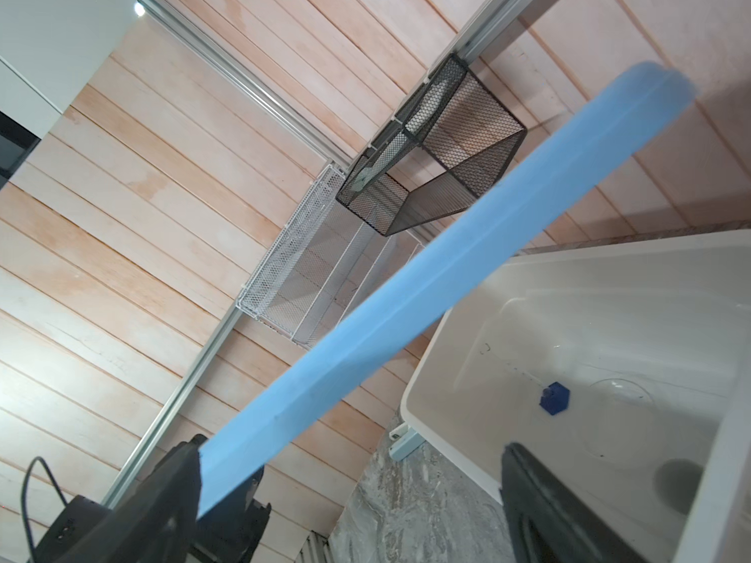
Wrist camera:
- From fingertips to the white bin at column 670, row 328, what's the distance in millimetres?
- Close to 399 mm.
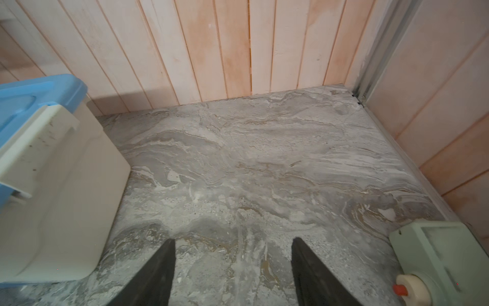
- From fingertips to the blue lid, what's the distance in millimetres?
- Close to 274 mm.
